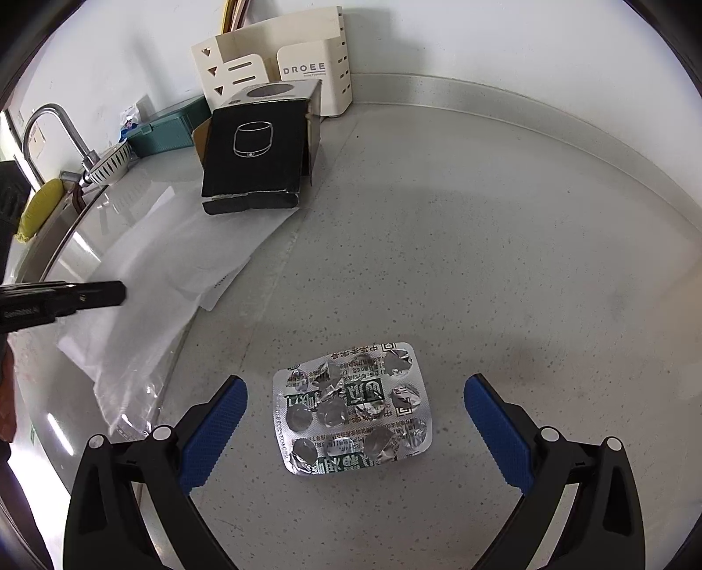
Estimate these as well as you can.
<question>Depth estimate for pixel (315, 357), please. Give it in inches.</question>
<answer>5.6 inches.</answer>
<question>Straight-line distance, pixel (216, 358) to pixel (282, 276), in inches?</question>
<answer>2.6 inches.</answer>
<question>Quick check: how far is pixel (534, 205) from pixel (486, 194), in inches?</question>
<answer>1.9 inches.</answer>
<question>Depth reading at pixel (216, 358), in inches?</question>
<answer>5.7 inches.</answer>
